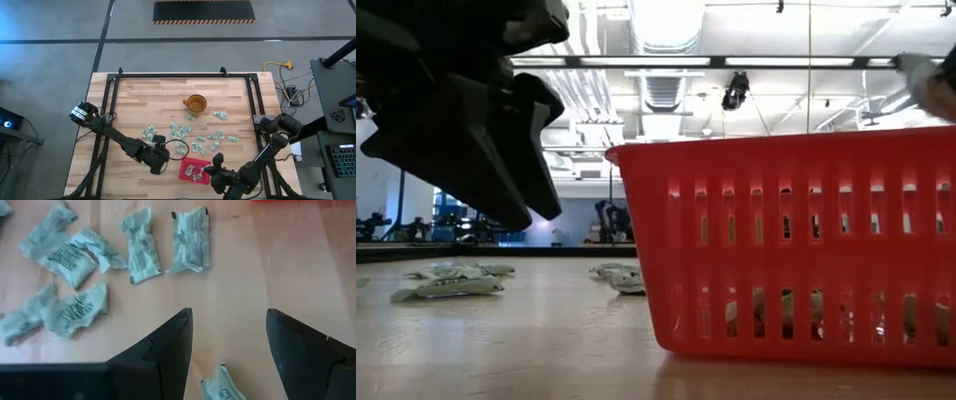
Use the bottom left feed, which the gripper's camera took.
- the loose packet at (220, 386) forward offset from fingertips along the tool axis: 1.2 centimetres
